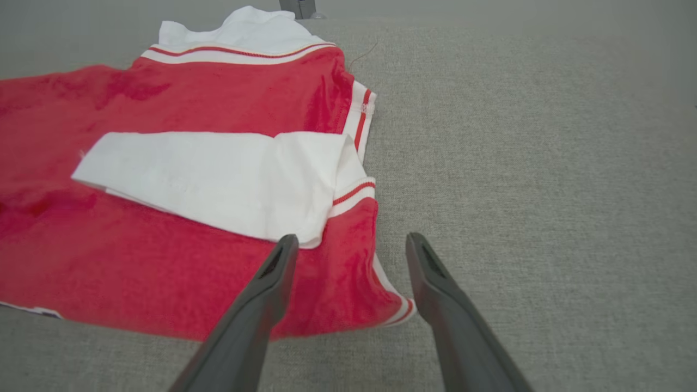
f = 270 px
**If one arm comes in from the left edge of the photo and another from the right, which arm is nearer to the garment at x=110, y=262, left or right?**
left

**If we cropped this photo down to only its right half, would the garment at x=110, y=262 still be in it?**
no

